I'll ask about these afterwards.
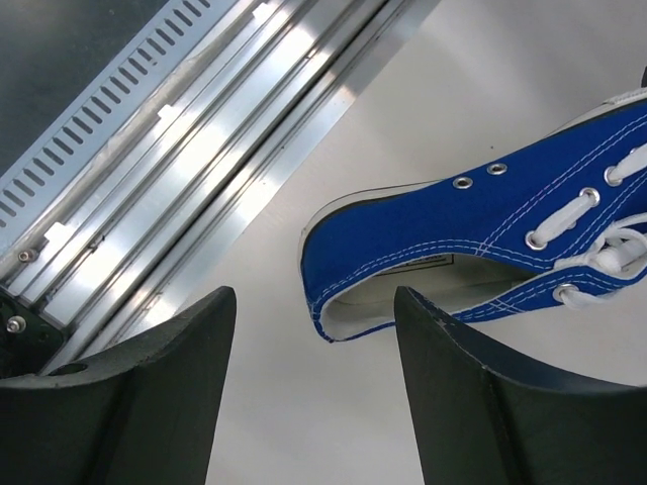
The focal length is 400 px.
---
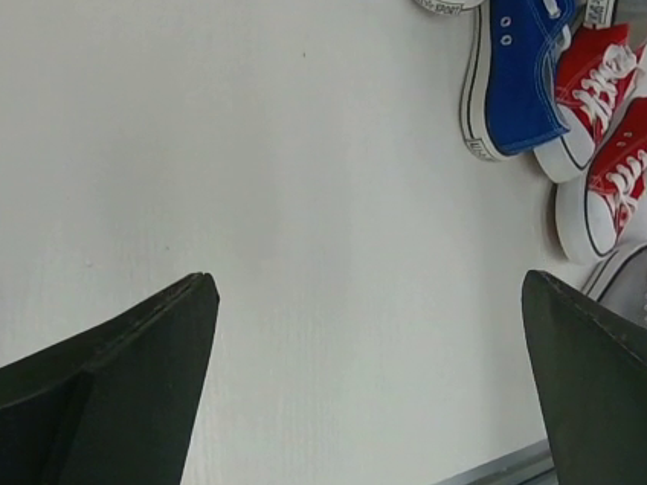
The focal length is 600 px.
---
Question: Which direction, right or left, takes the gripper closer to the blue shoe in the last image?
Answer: right

